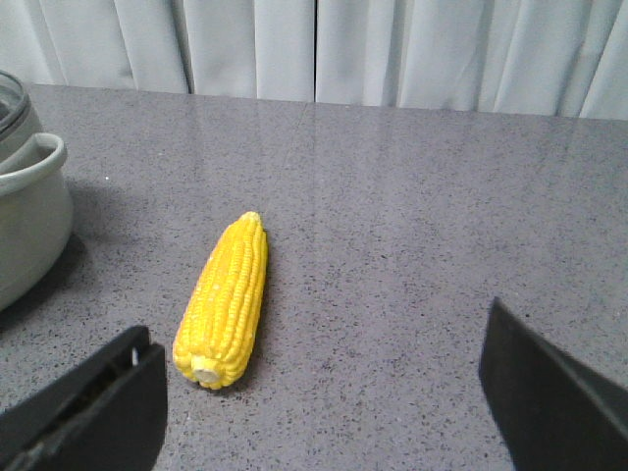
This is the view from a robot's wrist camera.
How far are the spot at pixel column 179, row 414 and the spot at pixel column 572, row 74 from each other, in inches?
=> ~25.8in
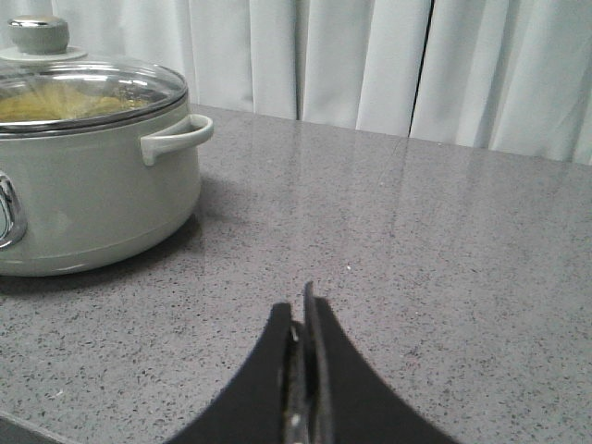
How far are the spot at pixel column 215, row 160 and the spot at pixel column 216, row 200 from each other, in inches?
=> ~4.7in
